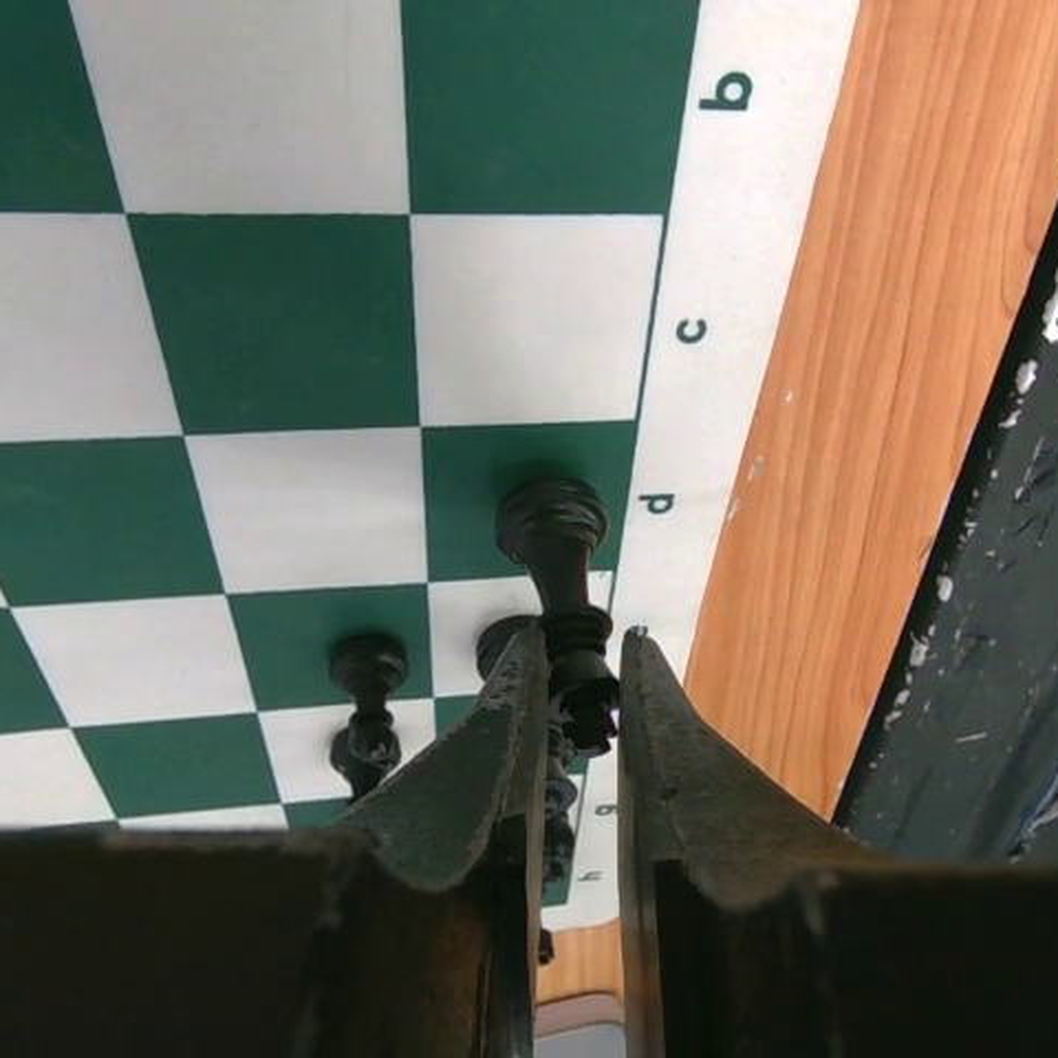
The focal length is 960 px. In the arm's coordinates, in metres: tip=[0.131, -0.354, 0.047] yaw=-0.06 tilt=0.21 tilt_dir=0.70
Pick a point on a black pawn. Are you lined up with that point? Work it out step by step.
Black pawn: pixel (554, 523)
Where the gripper would land: (574, 590)
Error right in the picture ≈ -0.002 m
Error up in the picture ≈ 0.006 m
Picture right, in the arm's axes = (cos(yaw), sin(yaw)) = (cos(-0.06), sin(-0.06)) = (0.998, -0.060)
Picture up, in the arm's axes = (-sin(yaw), cos(yaw)) = (0.060, 0.998)
Move = error right × picture right + error up × picture up = -0.002 × (0.998, -0.060) + 0.006 × (0.060, 0.998) = (-0.002, 0.006) m
Goal = tip + move = (0.131, -0.354) + (-0.002, 0.006) = (0.129, -0.348) m
Length of the move = √((-0.002)² + 0.006²) = 0.006 m
Lined up (within 0.02 m)? 0.006 < 0.02, so yes
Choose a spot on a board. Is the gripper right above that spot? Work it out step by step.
Board: pixel (153, 292)
Where the gripper would land: (574, 590)
Error right in the picture ≈ -0.057 m
Error up in the picture ≈ 0.049 m
Picture right, in the arm's axes = (cos(yaw), sin(yaw)) = (cos(-0.06), sin(-0.06)) = (0.998, -0.060)
Picture up, in the arm's axes = (-sin(yaw), cos(yaw)) = (0.060, 0.998)
Move = error right × picture right + error up × picture up = -0.057 × (0.998, -0.060) + 0.049 × (0.060, 0.998) = (-0.054, 0.052) m
Goal = tip + move = (0.131, -0.354) + (-0.054, 0.052) = (0.077, -0.302) m
Length of the move = √((-0.054)² + 0.052²) = 0.075 m
Lined up (within 0.02 m)? 0.075 ≥ 0.02, so no
